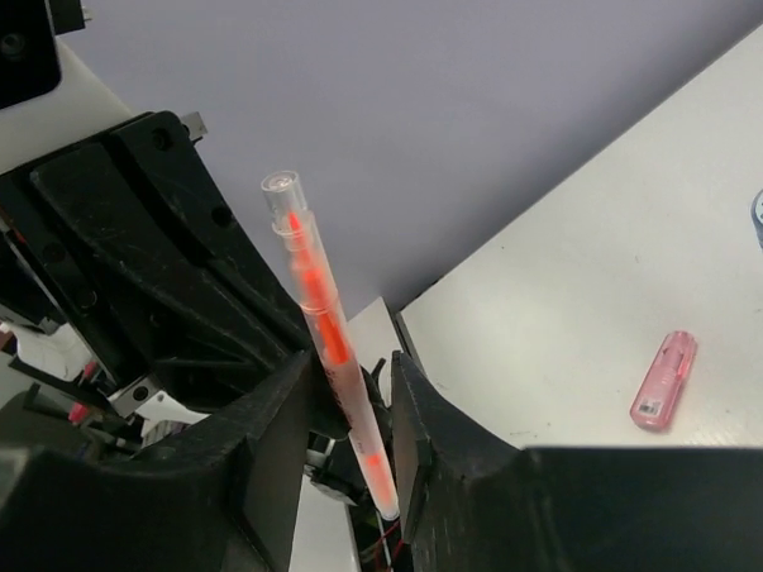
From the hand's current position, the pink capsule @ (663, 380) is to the right.
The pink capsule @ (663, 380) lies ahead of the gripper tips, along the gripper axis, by 12cm.
